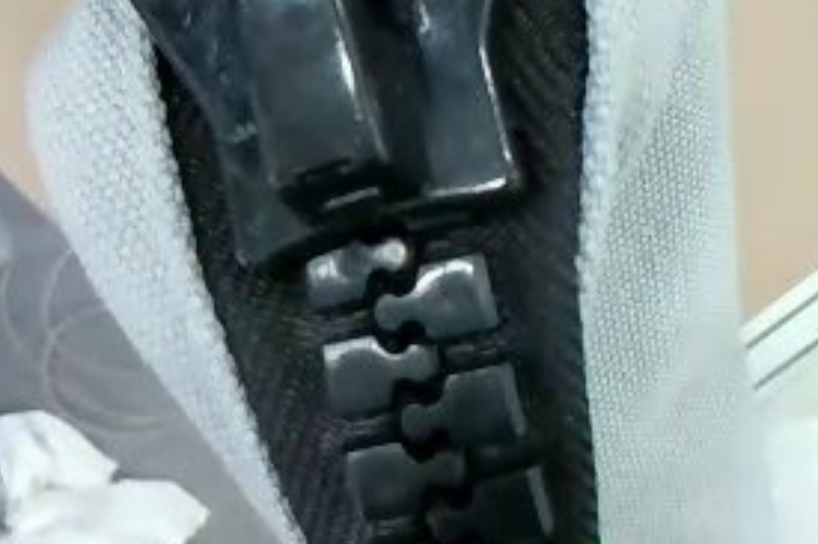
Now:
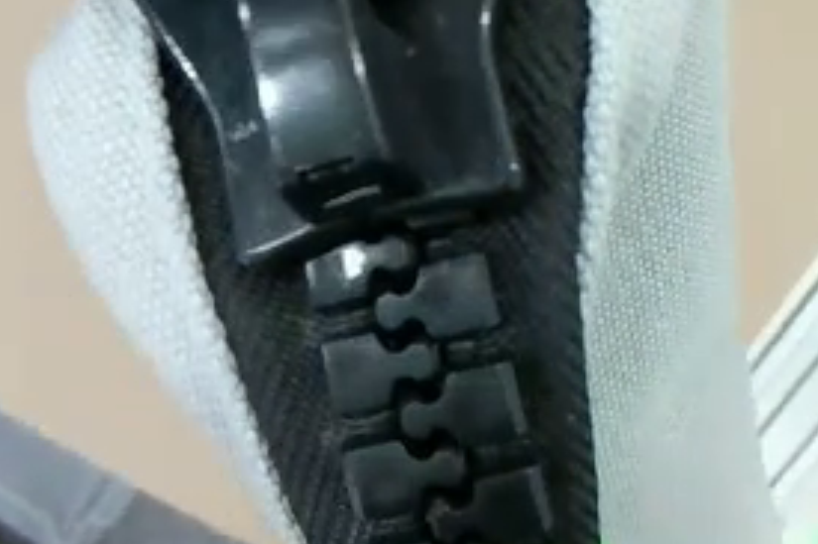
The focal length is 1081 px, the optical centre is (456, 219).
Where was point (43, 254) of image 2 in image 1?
hidden
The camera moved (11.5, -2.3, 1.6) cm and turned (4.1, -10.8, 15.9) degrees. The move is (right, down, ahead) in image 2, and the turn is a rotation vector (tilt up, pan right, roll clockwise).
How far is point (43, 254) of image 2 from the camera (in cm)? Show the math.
In image 1: hidden, so can't triangulate
Depth by eye ≈ 42.8 cm
